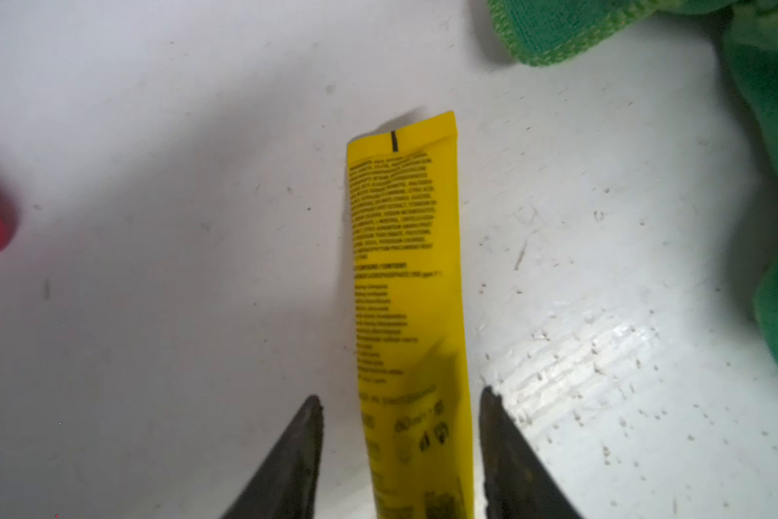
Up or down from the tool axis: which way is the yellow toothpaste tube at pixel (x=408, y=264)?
Up.
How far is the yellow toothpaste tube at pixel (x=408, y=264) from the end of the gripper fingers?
3.9 centimeters.
